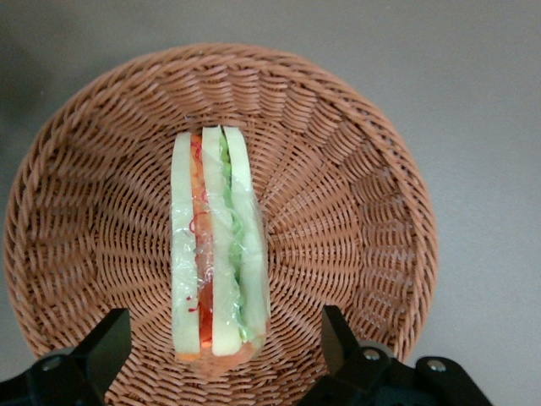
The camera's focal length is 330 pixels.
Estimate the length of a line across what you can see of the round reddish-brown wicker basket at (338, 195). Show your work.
Real size ≈ 28.6 cm
Edges: (5, 224), (434, 224)
Apparent size = 434 − 5 = 429 px
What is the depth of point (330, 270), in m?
0.27
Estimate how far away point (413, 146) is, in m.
0.27
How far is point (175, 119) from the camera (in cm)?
24.6
